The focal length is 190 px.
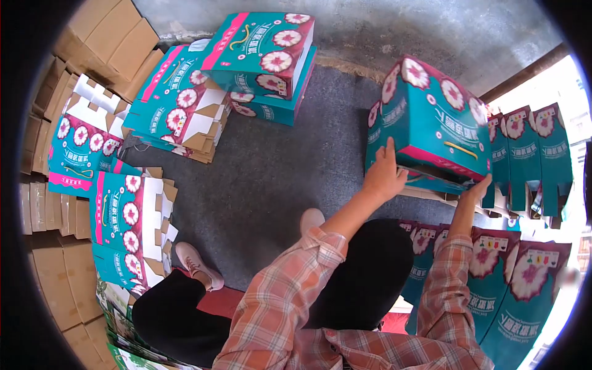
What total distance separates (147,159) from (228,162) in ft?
1.570

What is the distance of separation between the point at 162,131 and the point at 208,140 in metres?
0.217

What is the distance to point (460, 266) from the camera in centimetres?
26.6

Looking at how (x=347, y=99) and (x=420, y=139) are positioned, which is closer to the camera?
(x=420, y=139)

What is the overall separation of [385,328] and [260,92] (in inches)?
45.26

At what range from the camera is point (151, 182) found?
1.870ft

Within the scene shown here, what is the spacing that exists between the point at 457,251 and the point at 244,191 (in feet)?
2.328

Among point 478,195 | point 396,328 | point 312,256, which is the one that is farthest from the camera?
point 396,328

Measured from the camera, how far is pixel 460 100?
355 mm

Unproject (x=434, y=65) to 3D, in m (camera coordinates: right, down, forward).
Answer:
(0.576, -0.550, 0.611)

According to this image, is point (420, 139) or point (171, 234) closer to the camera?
point (420, 139)

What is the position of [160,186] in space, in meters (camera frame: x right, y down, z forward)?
(-0.601, 0.010, 0.591)

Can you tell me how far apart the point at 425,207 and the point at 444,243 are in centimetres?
50.0

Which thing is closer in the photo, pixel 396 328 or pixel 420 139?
pixel 420 139

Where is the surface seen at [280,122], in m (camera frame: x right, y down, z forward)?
(-0.117, -0.244, 0.725)

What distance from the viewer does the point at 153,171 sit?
0.627m

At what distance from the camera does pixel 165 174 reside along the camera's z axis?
685 mm

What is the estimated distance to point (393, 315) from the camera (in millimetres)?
674

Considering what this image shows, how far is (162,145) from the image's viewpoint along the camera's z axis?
25.98 inches

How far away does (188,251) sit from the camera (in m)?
0.604

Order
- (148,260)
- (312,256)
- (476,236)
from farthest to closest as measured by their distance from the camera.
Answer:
(148,260)
(476,236)
(312,256)

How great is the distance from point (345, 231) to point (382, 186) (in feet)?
0.367

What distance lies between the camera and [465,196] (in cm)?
34.7
